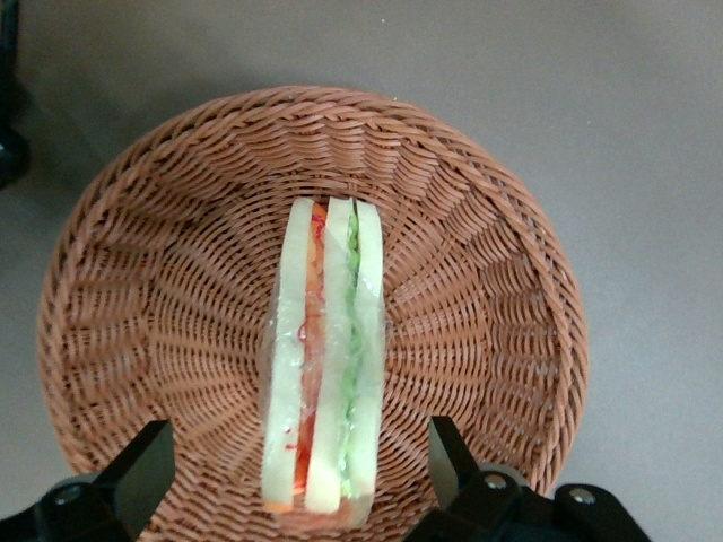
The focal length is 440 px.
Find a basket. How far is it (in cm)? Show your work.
Location: (136, 259)
Edges: (40, 313), (583, 313)
Size in pixels = 583 - 40 = 543 px
Physical size ≈ 28.3 cm
Distance = focal length × physical size / size in pixels = 440 × 28.3 / 543 = 22.9 cm
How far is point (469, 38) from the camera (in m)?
0.252
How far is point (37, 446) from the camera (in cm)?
30.6
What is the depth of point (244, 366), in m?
0.274
